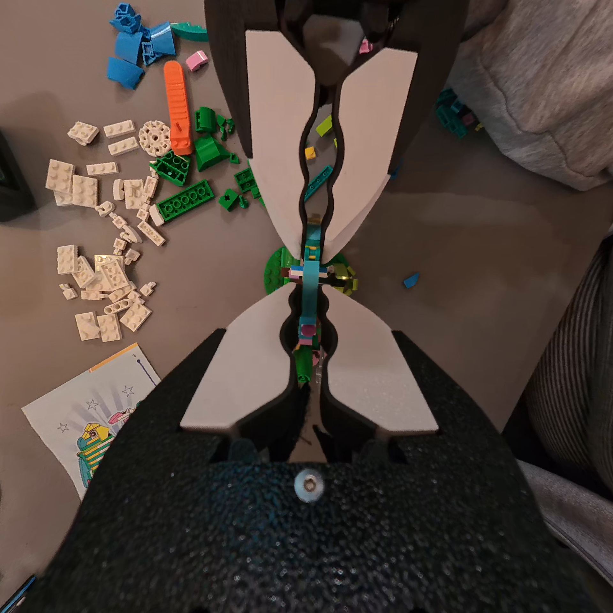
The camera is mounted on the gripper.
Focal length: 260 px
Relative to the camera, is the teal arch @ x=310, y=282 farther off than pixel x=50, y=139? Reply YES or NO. NO
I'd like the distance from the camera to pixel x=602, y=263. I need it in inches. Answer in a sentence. Pixel x=602, y=263 has a depth from the camera of 9.6 in.
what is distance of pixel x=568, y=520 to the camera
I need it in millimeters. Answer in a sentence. In this image, the depth of pixel x=568, y=520 is roughly 212 mm.
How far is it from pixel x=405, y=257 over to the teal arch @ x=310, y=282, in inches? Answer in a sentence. The real-world distance between pixel x=405, y=257 and the teal arch @ x=310, y=282 is approximately 5.7 in.
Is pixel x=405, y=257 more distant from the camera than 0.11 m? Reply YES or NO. YES
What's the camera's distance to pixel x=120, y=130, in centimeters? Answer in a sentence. Seen from the camera, pixel x=120, y=130 lies at a depth of 21.6 cm.
